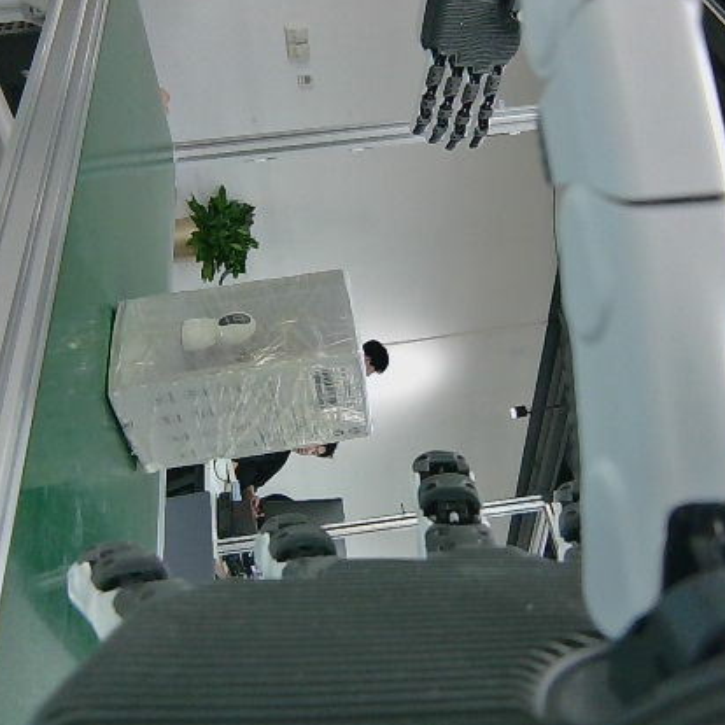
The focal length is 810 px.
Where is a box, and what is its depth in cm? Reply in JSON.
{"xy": [233, 370], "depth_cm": 61.5}
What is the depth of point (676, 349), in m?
0.197
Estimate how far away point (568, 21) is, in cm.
22.6
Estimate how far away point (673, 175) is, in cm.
20.5
